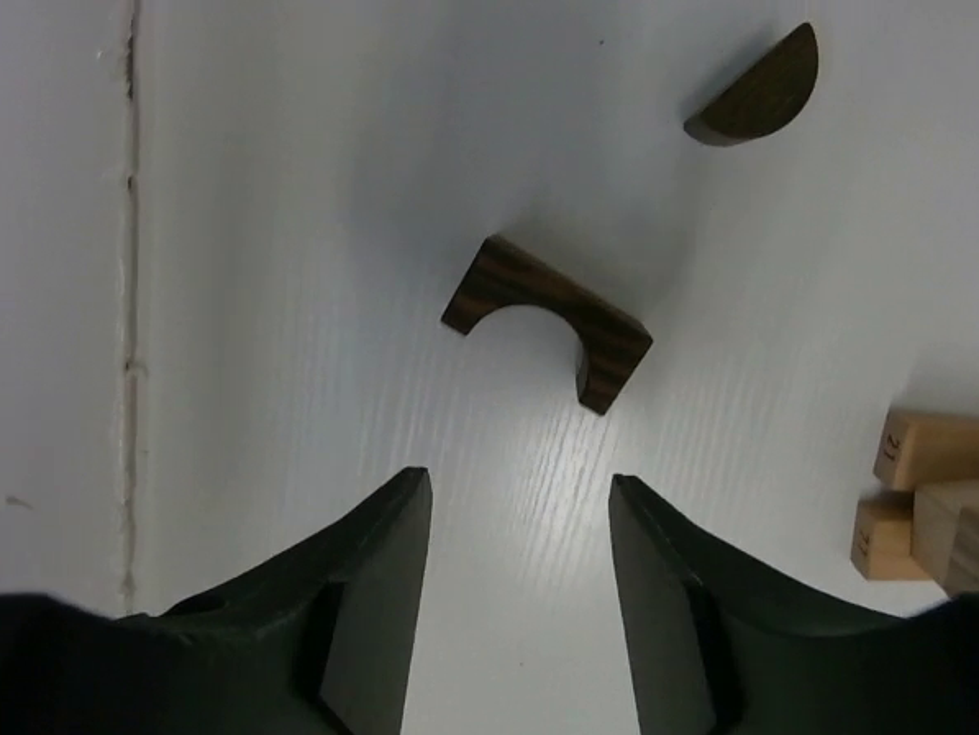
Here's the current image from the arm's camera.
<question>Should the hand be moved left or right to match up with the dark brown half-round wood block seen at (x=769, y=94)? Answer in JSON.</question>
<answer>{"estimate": "right"}</answer>
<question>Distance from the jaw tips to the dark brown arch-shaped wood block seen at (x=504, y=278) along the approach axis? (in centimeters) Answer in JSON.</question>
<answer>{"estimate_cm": 7.2}</answer>
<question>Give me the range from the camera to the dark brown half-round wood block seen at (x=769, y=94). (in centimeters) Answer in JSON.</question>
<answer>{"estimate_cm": 17.4}</answer>
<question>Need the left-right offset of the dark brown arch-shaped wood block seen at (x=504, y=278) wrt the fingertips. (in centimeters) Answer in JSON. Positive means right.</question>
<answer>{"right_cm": -0.3}</answer>
